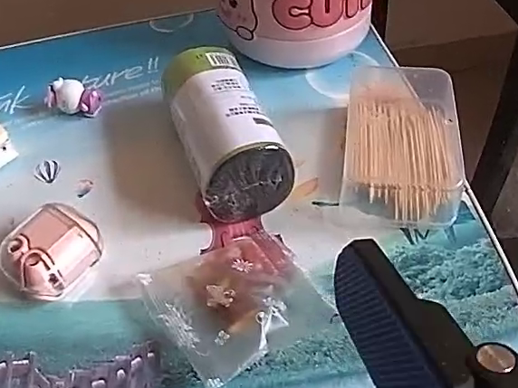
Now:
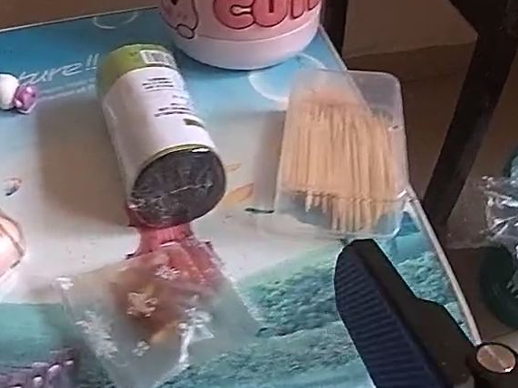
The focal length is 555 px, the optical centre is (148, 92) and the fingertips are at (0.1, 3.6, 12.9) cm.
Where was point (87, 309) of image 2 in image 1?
[167, 303]
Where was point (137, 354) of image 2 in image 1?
[218, 344]
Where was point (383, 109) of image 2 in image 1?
[435, 103]
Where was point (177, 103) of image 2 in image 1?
[245, 103]
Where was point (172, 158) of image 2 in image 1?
[244, 156]
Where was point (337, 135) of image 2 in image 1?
[395, 130]
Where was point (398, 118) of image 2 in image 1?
[451, 112]
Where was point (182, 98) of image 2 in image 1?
[250, 98]
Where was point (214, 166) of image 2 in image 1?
[284, 163]
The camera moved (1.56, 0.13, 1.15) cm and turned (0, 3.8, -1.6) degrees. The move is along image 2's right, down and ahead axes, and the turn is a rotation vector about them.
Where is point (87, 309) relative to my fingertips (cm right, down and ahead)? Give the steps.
In image 1: (167, 303)
Lens distortion: too large to triangulate
Depth ≈ 21.6 cm
Right of the camera ≈ -2.5 cm
Down from the camera ≈ 9.0 cm
Offset = (right, down, depth) − fingertips = (-2.5, 9.0, 21.6) − (0.1, 3.6, 12.9) = (-2.6, 5.4, 8.7) cm
Would the fingertips close on that exact spot? no
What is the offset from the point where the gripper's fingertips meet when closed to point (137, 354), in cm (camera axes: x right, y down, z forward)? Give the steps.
In image 1: (218, 344)
Lens distortion: too large to triangulate
Depth ≈ 19.4 cm
Right of the camera ≈ -0.4 cm
Down from the camera ≈ 10.0 cm
Offset = (right, down, depth) − fingertips = (-0.4, 10.0, 19.4) − (0.1, 3.6, 12.9) = (-0.5, 6.4, 6.5) cm
Would the fingertips close on that exact spot? no
